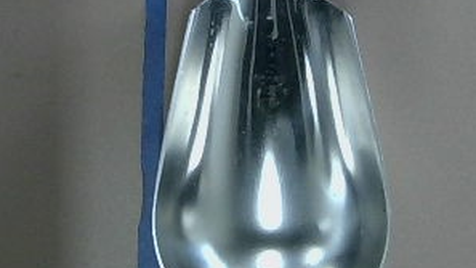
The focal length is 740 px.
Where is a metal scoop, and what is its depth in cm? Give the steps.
Position in the image: (270, 201)
Opposite edges: (154, 201), (385, 201)
Size in the image = 385 - 154 = 231 px
Physical size: about 10.1 cm
Distance = focal length * physical size / size in the image = 740 * 10.1 / 231 = 32.4 cm
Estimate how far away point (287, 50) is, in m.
0.330
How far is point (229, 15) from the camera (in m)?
0.334
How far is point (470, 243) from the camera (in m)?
0.350
